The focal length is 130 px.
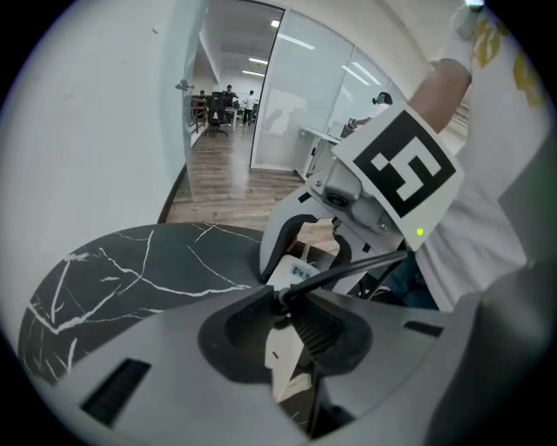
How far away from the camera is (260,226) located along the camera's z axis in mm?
1171

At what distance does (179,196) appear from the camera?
115.0 centimetres

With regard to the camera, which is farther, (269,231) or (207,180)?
(207,180)

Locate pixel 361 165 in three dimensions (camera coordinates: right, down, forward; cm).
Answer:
(4.5, -3.1, 6.2)

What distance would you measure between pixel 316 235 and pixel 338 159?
1.251 m

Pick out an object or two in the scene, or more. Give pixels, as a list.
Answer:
- black cord (366, 266)

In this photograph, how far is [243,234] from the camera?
0.620 feet

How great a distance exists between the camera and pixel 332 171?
0.073 m

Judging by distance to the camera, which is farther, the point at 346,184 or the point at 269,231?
the point at 269,231

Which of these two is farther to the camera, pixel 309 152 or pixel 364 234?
pixel 309 152

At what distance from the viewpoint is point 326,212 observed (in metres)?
0.103

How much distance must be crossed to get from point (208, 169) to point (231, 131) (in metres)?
2.322

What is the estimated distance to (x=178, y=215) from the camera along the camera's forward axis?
3.310 feet

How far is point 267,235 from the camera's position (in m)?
0.128

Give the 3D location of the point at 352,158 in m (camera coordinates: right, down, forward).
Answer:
(0.040, -0.035, 0.063)

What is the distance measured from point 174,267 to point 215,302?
0.105 metres

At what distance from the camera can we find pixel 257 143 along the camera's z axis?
1613 millimetres

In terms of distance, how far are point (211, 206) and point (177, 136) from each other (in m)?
0.872
